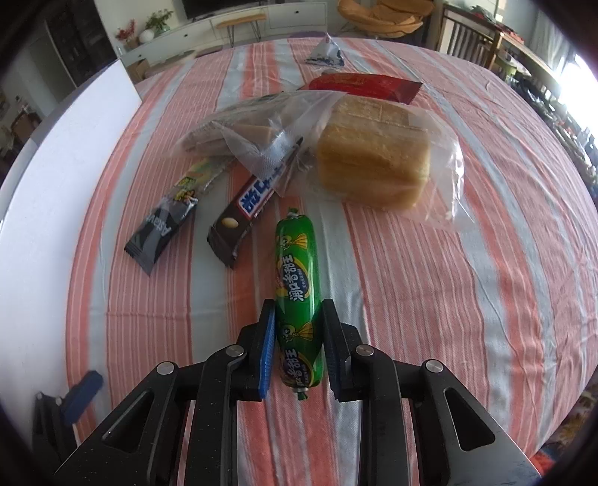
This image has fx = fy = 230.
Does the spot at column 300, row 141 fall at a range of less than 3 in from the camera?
No.

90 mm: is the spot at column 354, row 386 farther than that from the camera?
No.

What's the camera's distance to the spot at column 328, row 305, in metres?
The camera is 0.112 m from the spot at column 328, row 305.

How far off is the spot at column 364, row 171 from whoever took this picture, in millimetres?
The spot at column 364, row 171 sits about 123 mm away.

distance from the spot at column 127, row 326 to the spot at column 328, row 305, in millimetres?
approx 143 mm

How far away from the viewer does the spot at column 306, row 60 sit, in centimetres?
Close to 26.2 cm.

